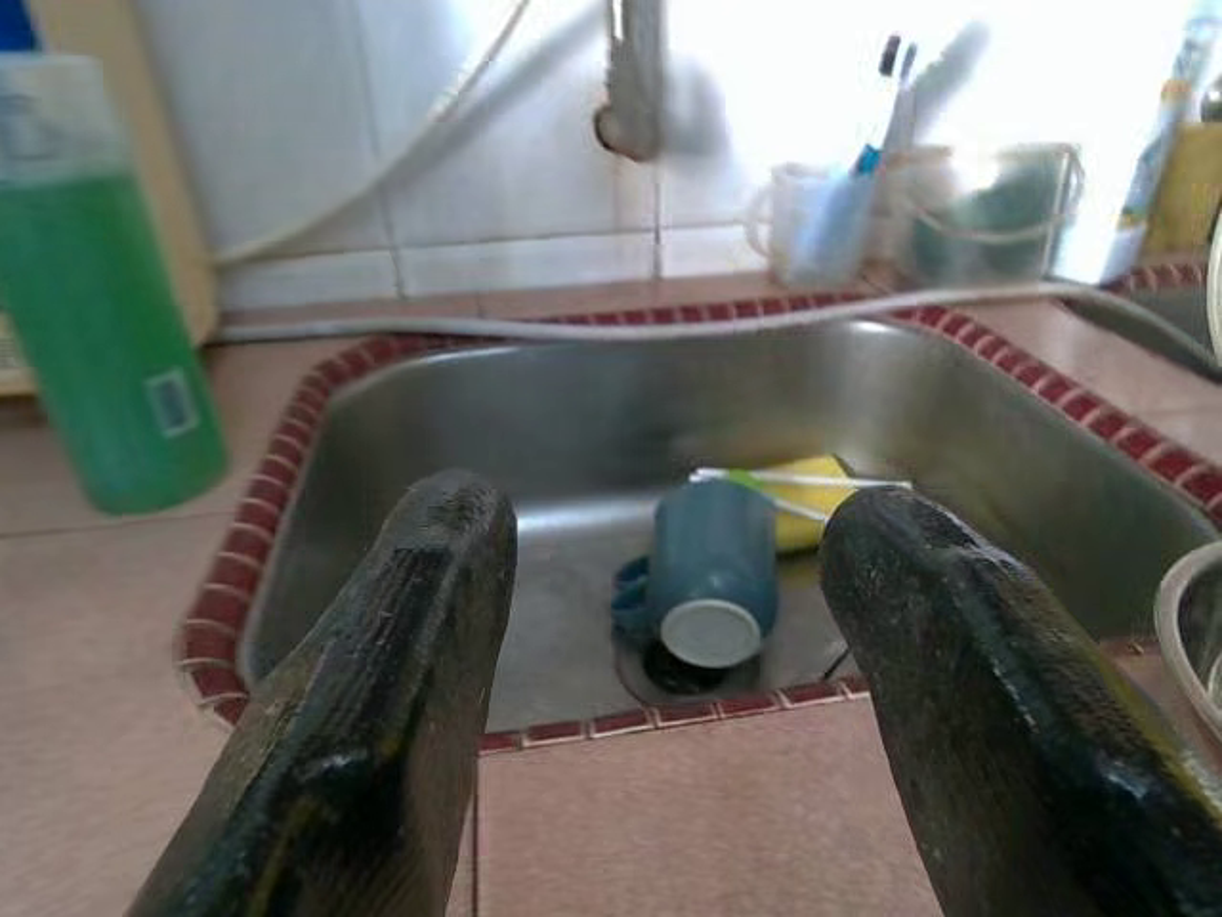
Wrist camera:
(1) gripper aperture needed for the blue mug?
Solution: About 0.078 m
(2) how big is the blue mug lengthwise
Solution: About 0.114 m
(3) How much distance separates the camera from the blue mug?
Solution: About 0.429 m
